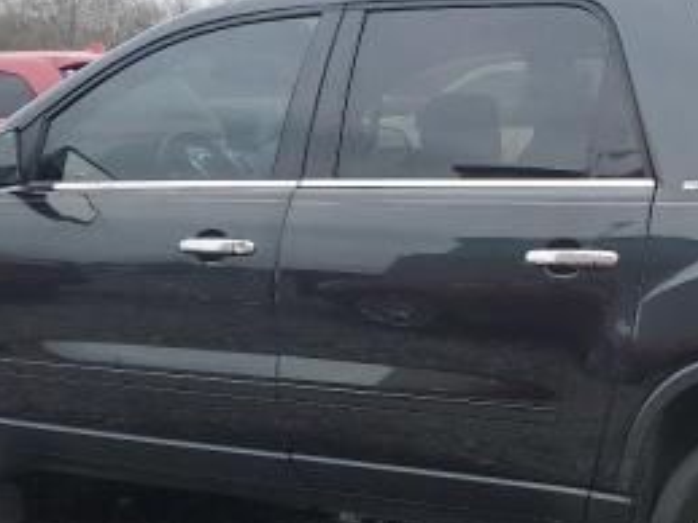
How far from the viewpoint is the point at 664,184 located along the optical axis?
3.14 metres

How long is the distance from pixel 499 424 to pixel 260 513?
1684 mm

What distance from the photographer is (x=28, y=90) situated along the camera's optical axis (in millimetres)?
9981

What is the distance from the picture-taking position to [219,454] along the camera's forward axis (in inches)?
154

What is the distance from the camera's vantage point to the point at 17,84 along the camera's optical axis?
10.0 m

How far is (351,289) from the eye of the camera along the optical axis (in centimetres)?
357

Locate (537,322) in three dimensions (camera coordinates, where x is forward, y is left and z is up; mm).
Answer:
(3263, -461, -146)

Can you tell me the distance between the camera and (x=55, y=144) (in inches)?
169

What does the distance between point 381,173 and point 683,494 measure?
1177mm

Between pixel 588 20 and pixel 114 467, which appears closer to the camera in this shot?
pixel 588 20

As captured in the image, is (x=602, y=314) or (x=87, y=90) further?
(x=87, y=90)

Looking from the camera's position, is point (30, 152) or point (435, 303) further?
point (30, 152)

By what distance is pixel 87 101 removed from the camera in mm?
4252

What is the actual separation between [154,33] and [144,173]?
1.41 feet

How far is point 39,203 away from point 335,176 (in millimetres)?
1029

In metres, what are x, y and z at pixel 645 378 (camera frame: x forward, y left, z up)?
(3.13, -0.70, -0.28)

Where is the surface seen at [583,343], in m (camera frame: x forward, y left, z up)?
(3.21, -0.57, -0.20)

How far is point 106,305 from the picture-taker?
13.2 feet

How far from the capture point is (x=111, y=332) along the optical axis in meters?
4.05

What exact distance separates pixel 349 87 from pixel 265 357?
0.77 m

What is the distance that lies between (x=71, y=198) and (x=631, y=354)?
6.04ft
